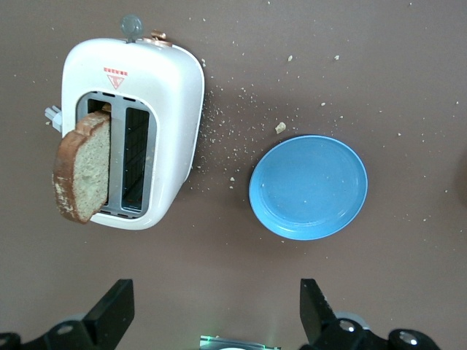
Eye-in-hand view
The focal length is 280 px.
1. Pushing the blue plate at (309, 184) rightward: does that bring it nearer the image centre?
No.
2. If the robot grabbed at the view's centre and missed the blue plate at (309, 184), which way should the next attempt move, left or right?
Right.
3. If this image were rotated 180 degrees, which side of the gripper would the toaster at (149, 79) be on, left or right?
Right.
